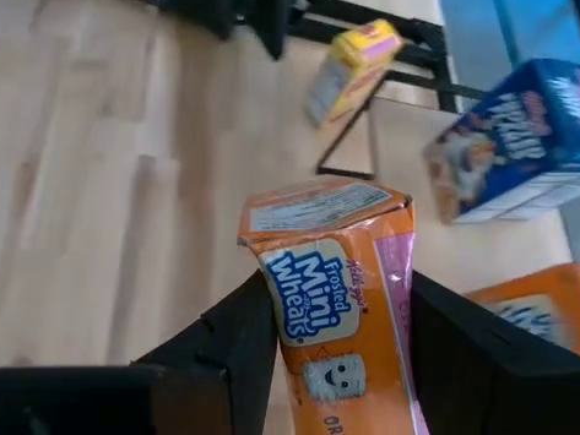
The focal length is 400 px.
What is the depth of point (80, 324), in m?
0.353
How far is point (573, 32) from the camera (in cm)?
252.4
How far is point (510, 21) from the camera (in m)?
2.338
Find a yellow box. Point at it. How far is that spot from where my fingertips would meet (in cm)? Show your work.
Where the fingertips would meet: at (341, 283), depth ≈ 10.9 cm
Yellow box: at (364, 48), depth ≈ 41.8 cm
Forward = object depth − fingertip depth = 41.8 − 10.9 = 30.9 cm
Right of the fingertips ≈ 5.4 cm
Down from the fingertips ≈ -19.5 cm
Straight-line distance = √(forward² + right² + down²) = √(30.9² + 5.4² + (-19.5)²) = 36.9 cm
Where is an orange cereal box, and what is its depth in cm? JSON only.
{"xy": [326, 233], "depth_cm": 8.6}
